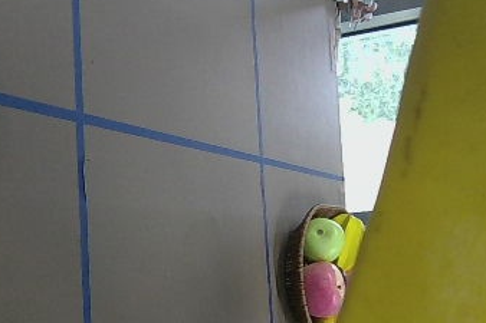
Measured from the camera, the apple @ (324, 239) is 104.0 centimeters away.
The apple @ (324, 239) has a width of 6.4 centimeters.
